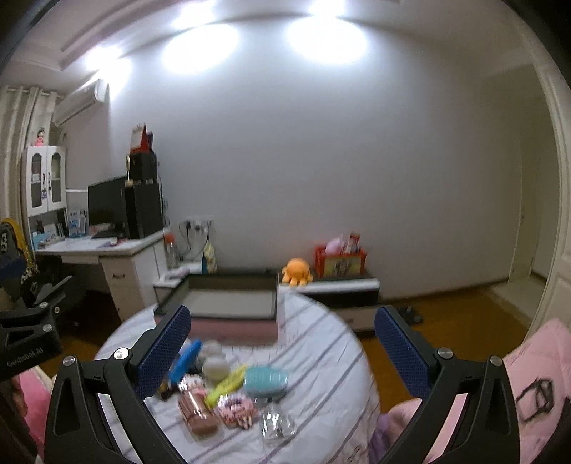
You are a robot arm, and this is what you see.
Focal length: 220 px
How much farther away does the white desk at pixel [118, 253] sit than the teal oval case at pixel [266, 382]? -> I'd say 74.6 centimetres.
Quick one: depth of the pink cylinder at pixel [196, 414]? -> 19.8 centimetres from the camera.
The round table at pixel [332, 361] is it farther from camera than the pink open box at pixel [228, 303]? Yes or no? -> no
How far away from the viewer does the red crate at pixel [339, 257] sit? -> About 135.5 centimetres from the camera.
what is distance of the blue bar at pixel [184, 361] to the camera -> About 30.1 centimetres.
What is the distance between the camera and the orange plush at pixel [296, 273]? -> The depth is 129.7 centimetres.
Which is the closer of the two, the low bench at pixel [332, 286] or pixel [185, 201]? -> the low bench at pixel [332, 286]
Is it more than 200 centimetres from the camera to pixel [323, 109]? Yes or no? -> no
